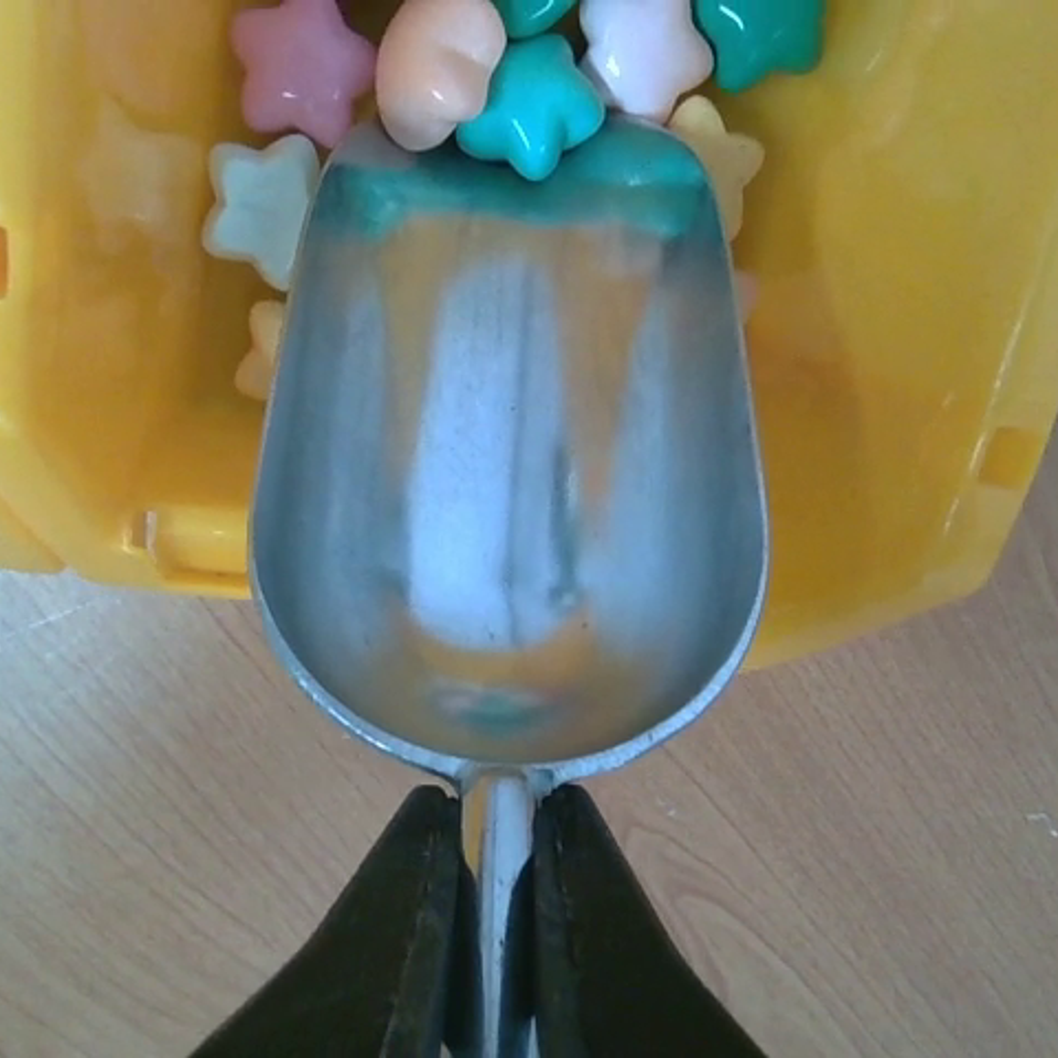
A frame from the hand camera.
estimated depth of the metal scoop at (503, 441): 10 centimeters
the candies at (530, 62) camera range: 11 centimeters
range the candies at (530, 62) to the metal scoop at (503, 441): 5 centimeters
